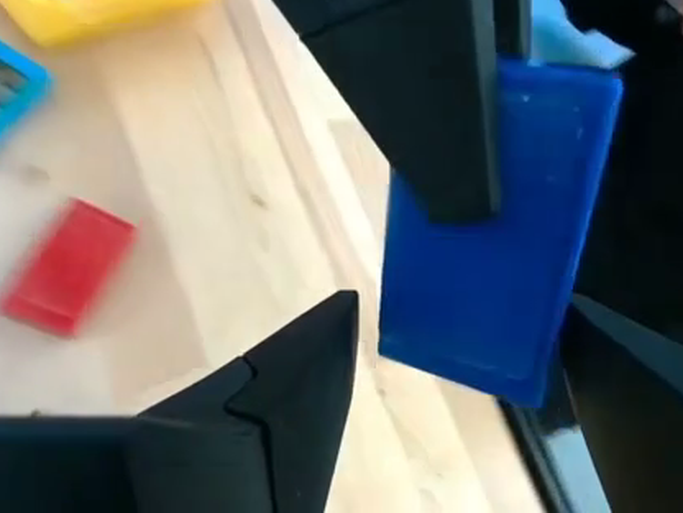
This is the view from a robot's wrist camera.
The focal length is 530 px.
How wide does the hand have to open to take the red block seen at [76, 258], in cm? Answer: My estimate is 3.4cm.
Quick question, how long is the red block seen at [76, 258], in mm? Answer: Roughly 61mm at its longest.
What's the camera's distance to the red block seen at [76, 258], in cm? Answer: About 25.5cm from the camera.
